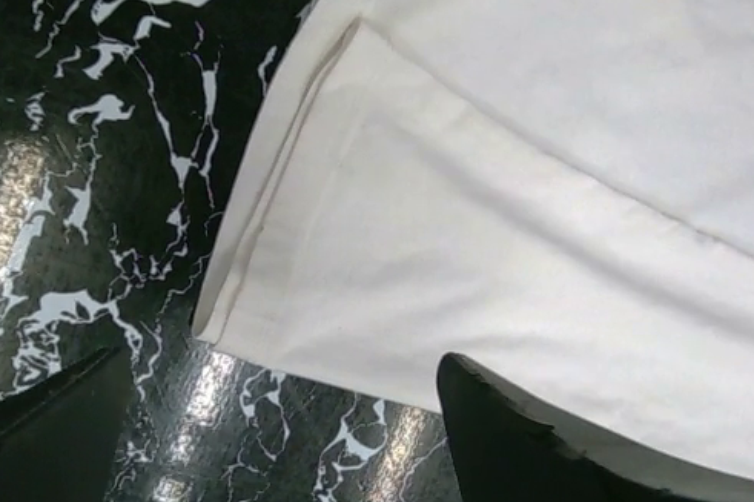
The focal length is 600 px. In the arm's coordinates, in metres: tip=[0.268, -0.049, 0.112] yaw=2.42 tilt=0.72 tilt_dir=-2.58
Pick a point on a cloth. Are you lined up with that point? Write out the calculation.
Cloth: pixel (512, 163)
Going straight down, the gripper lands at: (229, 298)
Offset right in the picture ≈ 0.127 m
Offset up in the picture ≈ 0.056 m
Picture right, in the arm's axes = (cos(yaw), sin(yaw)) = (cos(2.42), sin(2.42)) = (-0.751, 0.661)
Picture up, in the arm's axes = (-sin(yaw), cos(yaw)) = (-0.661, -0.751)
Move = offset right × picture right + offset up × picture up = 0.127 × (-0.751, 0.661) + 0.056 × (-0.661, -0.751) = (-0.132, 0.042) m
Goal = tip + move = (0.268, -0.049) + (-0.132, 0.042) = (0.136, -0.007) m
Distance to move = √((-0.132)² + 0.042²) = 0.139 m
Lined up (within 0.02 m)? 0.139 ≥ 0.02, so no
